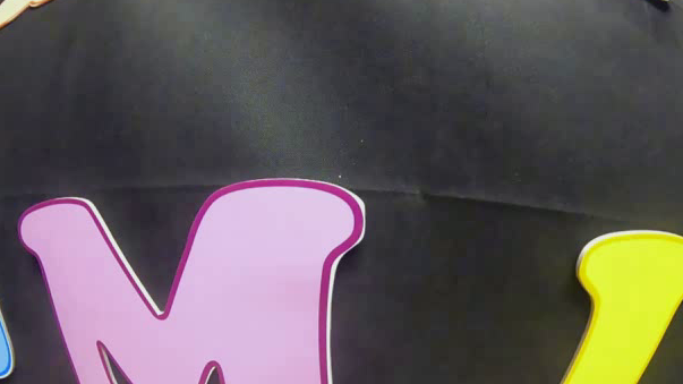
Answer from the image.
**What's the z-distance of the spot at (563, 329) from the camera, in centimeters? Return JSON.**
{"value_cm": 24.4}

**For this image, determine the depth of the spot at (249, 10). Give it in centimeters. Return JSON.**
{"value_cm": 26.3}

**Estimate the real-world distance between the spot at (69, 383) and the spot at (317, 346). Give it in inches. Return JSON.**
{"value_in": 13.4}

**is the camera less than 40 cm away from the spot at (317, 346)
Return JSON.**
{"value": true}

